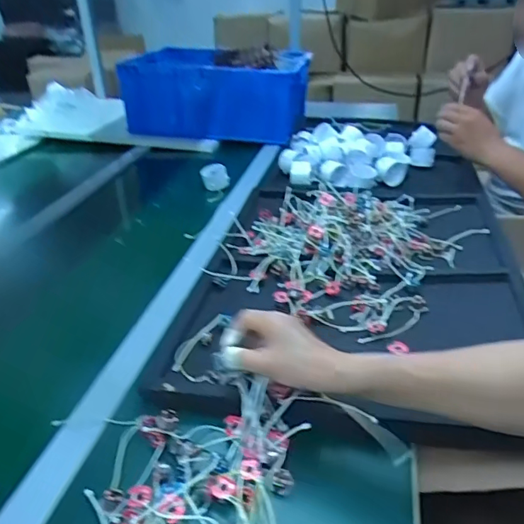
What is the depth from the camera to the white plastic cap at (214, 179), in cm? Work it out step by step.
Edge pixels: (210, 163), (220, 191)
True size across the line of sight ≈ 6.2 cm
Size in pixels = √((220 - 210)² + (191 - 163)²) = 30 px
Focal length ≈ 490 px
Depth = focal length · true size / size in pixels = 490 · 6.2 / 30 = 101.3 cm
